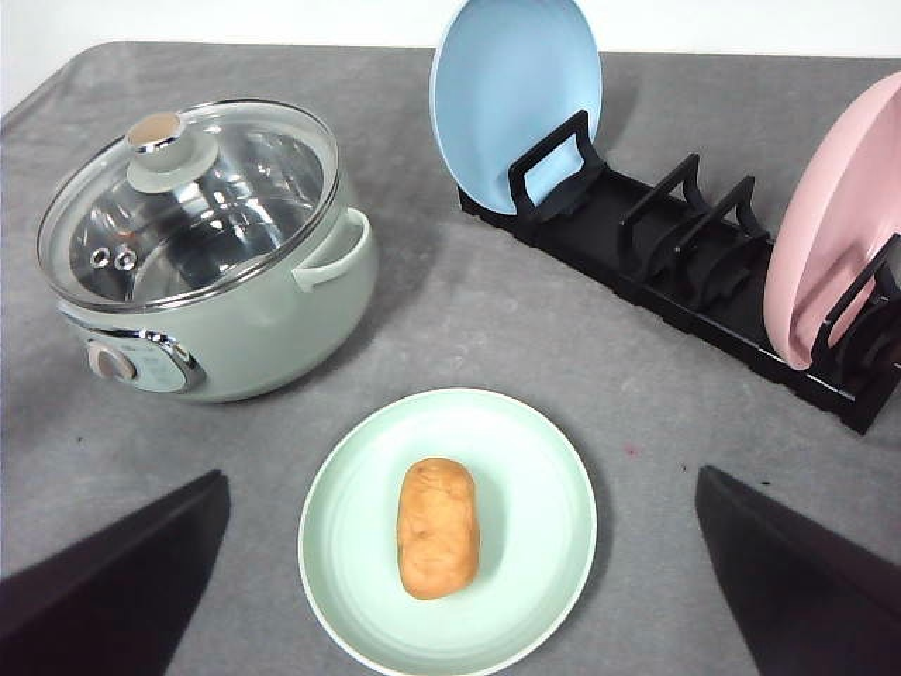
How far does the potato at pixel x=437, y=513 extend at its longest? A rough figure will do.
8 cm
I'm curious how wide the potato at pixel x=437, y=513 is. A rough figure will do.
5 cm
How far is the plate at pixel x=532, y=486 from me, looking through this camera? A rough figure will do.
45 cm
